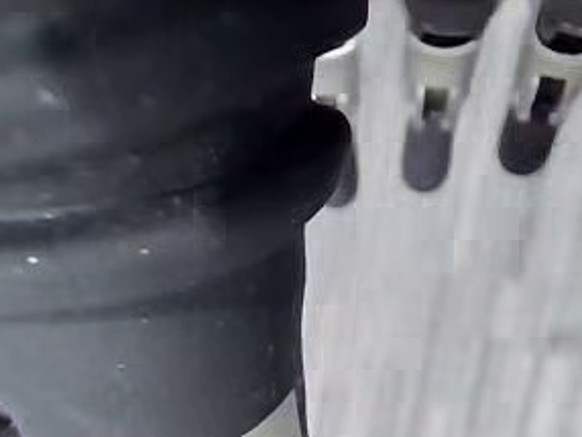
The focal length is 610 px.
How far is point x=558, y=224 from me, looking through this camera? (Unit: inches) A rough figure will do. roughly 22 inches
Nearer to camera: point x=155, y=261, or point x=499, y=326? point x=155, y=261
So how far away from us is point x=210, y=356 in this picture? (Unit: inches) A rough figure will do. roughly 2 inches
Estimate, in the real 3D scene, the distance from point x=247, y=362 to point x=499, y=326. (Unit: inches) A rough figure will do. roughly 23 inches
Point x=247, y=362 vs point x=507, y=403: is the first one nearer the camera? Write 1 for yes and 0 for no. 1
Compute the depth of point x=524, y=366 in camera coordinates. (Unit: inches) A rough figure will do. roughly 23 inches
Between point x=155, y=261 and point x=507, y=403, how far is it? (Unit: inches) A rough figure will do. roughly 25 inches
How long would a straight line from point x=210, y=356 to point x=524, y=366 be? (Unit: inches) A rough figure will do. roughly 24 inches
